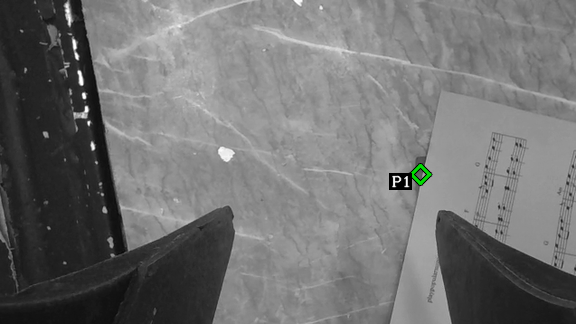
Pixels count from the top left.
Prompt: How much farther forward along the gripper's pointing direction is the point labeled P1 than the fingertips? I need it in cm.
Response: 7.7 centimeters along the approach axis.

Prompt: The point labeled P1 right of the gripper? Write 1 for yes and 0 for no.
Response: 1

